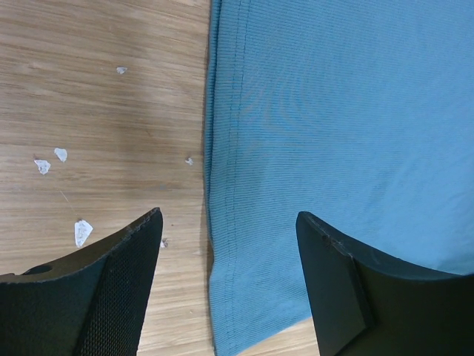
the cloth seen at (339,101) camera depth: 20 cm
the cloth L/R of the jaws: Right
